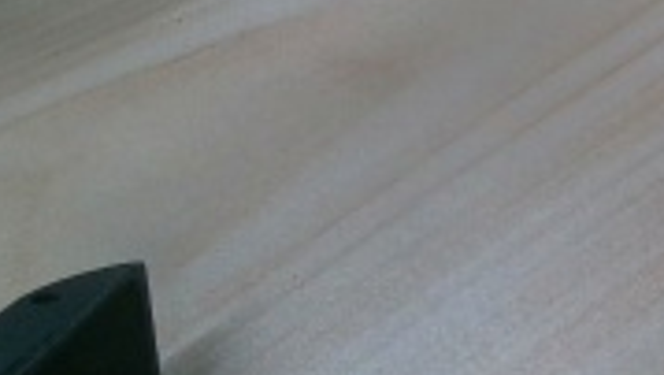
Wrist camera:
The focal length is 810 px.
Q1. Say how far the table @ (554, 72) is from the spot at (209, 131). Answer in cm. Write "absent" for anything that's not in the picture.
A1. 5.6

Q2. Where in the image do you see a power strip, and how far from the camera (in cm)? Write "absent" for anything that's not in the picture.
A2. absent

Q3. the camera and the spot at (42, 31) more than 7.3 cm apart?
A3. yes

